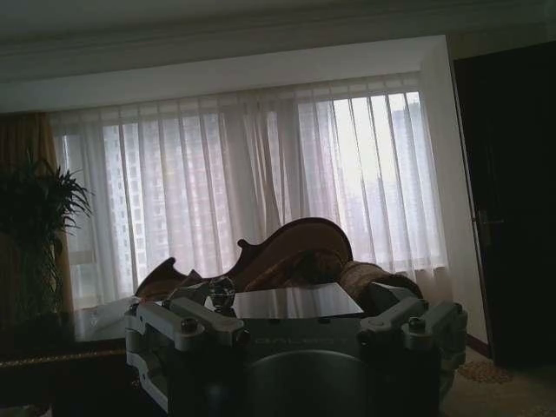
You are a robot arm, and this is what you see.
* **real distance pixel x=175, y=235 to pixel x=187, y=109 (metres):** 1.19
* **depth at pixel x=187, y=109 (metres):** 3.18
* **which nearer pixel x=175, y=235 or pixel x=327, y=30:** pixel x=327, y=30
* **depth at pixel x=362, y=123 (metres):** 3.18
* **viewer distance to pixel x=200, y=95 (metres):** 3.18
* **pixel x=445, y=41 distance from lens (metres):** 2.29
